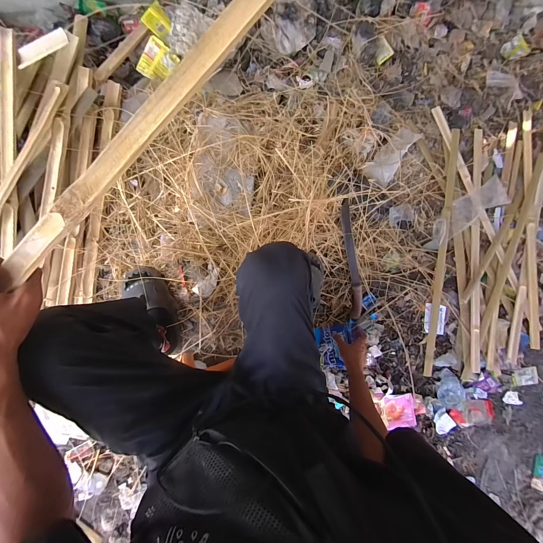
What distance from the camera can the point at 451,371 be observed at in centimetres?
87.9

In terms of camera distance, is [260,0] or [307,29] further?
[307,29]

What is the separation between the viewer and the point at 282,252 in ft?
1.288

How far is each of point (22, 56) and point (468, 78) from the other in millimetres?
1508

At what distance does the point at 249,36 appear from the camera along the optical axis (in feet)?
2.826

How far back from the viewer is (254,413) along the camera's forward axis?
47.8 centimetres

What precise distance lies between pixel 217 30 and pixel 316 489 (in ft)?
1.680

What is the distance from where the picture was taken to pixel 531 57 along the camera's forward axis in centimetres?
103.3

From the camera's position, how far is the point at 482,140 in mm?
970

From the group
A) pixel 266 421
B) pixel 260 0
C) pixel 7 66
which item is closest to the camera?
pixel 260 0

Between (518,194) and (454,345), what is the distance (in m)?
0.618

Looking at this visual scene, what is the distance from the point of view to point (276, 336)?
1.339ft

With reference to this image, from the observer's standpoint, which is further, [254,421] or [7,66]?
[7,66]

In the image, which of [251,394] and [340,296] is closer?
[251,394]

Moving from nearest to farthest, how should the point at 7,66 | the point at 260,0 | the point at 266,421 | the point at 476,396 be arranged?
the point at 260,0 → the point at 266,421 → the point at 7,66 → the point at 476,396

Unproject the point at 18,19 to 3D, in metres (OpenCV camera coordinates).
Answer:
(-0.796, -0.794, 0.794)

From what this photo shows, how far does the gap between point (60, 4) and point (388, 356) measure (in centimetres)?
151.4

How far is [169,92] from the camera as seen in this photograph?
29.8 centimetres

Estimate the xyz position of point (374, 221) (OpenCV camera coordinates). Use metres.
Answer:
(0.364, -0.176, 0.891)

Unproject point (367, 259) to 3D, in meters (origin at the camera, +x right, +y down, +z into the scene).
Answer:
(0.340, -0.042, 0.890)

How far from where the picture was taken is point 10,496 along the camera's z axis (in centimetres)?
28.5

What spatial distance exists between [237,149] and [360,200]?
431mm

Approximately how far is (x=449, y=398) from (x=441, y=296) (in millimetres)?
353
